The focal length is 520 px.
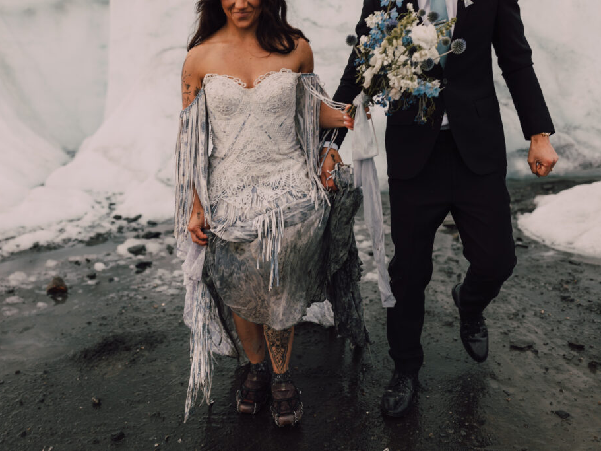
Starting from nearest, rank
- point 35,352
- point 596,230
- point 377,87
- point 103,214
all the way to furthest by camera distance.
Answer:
point 377,87, point 35,352, point 596,230, point 103,214

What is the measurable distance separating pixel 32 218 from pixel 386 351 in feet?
14.1

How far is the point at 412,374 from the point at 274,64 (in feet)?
5.85

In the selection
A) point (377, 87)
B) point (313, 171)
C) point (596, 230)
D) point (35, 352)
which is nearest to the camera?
point (377, 87)

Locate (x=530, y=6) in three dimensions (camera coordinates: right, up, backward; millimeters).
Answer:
(3068, 2919, -6952)

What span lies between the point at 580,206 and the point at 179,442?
4259 mm

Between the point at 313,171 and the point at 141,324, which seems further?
the point at 141,324

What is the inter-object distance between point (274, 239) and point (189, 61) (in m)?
1.00

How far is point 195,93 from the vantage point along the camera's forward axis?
2.61m

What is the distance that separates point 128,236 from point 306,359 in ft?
9.48

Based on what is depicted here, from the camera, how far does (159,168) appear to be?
6.73 metres

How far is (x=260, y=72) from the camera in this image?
257 centimetres

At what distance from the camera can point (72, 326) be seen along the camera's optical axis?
3.63 metres

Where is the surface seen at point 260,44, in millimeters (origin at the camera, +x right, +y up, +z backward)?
(-200, 914, -2606)

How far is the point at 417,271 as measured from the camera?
8.82 ft

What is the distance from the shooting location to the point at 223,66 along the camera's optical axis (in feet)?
8.35

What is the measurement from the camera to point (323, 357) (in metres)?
3.21

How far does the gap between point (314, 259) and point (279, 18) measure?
1246 millimetres

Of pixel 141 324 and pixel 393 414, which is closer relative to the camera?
pixel 393 414

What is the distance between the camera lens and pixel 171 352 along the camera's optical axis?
3.29m

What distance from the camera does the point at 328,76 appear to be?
23.2ft

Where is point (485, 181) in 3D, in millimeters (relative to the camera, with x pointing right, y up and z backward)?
(885, 211, -2479)

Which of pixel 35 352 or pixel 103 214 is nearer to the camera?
pixel 35 352
